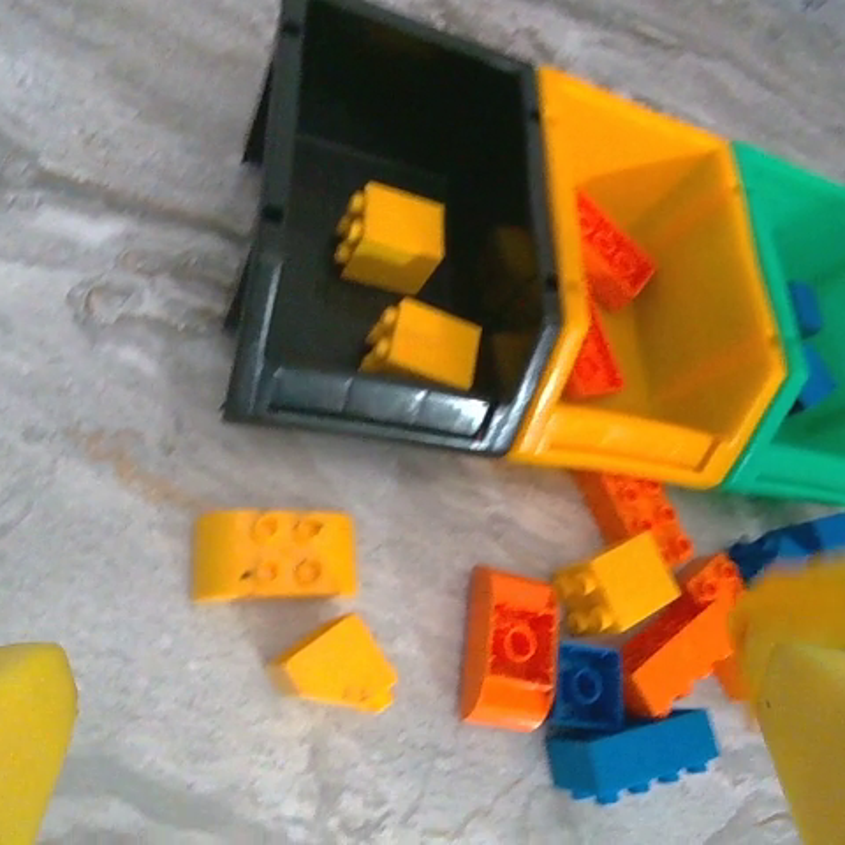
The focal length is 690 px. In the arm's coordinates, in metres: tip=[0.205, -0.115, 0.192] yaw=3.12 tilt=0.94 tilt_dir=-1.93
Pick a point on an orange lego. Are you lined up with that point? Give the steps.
Orange lego: at (513, 615)
Spot straight below the gripper: (212, 711)
Offset right in the picture ≈ 0.115 m
Offset up in the picture ≈ 0.038 m
Picture right, in the arm's axes = (cos(yaw), sin(yaw)) = (cos(3.12), sin(3.12)) = (-1.000, 0.022)
Picture up, in the arm's axes = (-sin(yaw), cos(yaw)) = (-0.022, -1.000)
Move = offset right × picture right + offset up × picture up = 0.115 × (-1.000, 0.022) + 0.038 × (-0.022, -1.000) = (-0.116, -0.035) m
New position = tip + move = (0.205, -0.115) + (-0.116, -0.035) = (0.089, -0.150) m
Distance to move = √((-0.116)² + (-0.035)²) = 0.121 m
Lined up (within 0.02 m)? 0.121 ≥ 0.02, so no
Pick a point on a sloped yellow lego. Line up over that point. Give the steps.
Sloped yellow lego: at (337, 668)
Spot straight below the gripper: (212, 711)
Offset right in the picture ≈ 0.036 m
Offset up in the picture ≈ 0.014 m
Picture right, in the arm's axes = (cos(yaw), sin(yaw)) = (cos(3.12), sin(3.12)) = (-1.000, 0.022)
Picture up, in the arm's axes = (-sin(yaw), cos(yaw)) = (-0.022, -1.000)
Move = offset right × picture right + offset up × picture up = 0.036 × (-1.000, 0.022) + 0.014 × (-0.022, -1.000) = (-0.036, -0.013) m
New position = tip + move = (0.205, -0.115) + (-0.036, -0.013) = (0.169, -0.128) m
Distance to move = √((-0.036)² + (-0.013)²) = 0.038 m
Already lined up (within 0.02 m)? 0.038 ≥ 0.02, so no
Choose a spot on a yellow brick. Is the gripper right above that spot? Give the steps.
Yellow brick: at (250, 553)
Spot straight below the gripper: (212, 711)
Offset right in the picture ≈ 0.005 m
Offset up in the picture ≈ 0.053 m
Picture right, in the arm's axes = (cos(yaw), sin(yaw)) = (cos(3.12), sin(3.12)) = (-1.000, 0.022)
Picture up, in the arm's axes = (-sin(yaw), cos(yaw)) = (-0.022, -1.000)
Move = offset right × picture right + offset up × picture up = 0.005 × (-1.000, 0.022) + 0.053 × (-0.022, -1.000) = (-0.006, -0.053) m
New position = tip + move = (0.205, -0.115) + (-0.006, -0.053) = (0.199, -0.168) m
Distance to move = √((-0.006)² + (-0.053)²) = 0.053 m
Lined up (within 0.02 m)? 0.053 ≥ 0.02, so no
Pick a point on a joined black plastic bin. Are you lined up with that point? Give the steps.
Joined black plastic bin: at (381, 97)
Spot straight below the gripper: (212, 711)
Offset right in the picture ≈ 0.041 m
Offset up in the picture ≈ 0.270 m
Picture right, in the arm's axes = (cos(yaw), sin(yaw)) = (cos(3.12), sin(3.12)) = (-1.000, 0.022)
Picture up, in the arm's axes = (-sin(yaw), cos(yaw)) = (-0.022, -1.000)
Move = offset right × picture right + offset up × picture up = 0.041 × (-1.000, 0.022) + 0.270 × (-0.022, -1.000) = (-0.047, -0.269) m
New position = tip + move = (0.205, -0.115) + (-0.047, -0.269) = (0.158, -0.384) m
Distance to move = √((-0.047)² + (-0.269)²) = 0.273 m
Lined up (within 0.02 m)? 0.273 ≥ 0.02, so no
